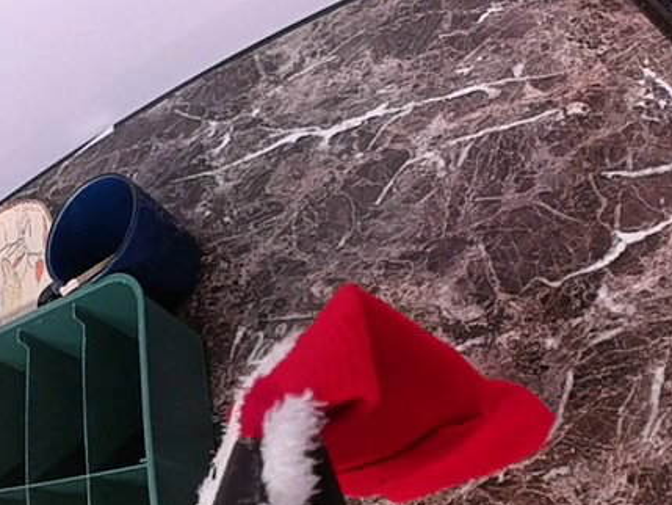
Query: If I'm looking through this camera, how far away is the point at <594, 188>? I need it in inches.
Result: I'd estimate 12 inches.
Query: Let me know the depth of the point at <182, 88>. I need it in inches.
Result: The depth is 21 inches.
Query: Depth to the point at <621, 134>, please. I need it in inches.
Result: It's about 13 inches away.
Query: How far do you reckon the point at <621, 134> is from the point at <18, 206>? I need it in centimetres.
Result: Close to 55 centimetres.
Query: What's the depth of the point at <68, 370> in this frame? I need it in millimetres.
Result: 356 millimetres, roughly.
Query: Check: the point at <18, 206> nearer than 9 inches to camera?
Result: no
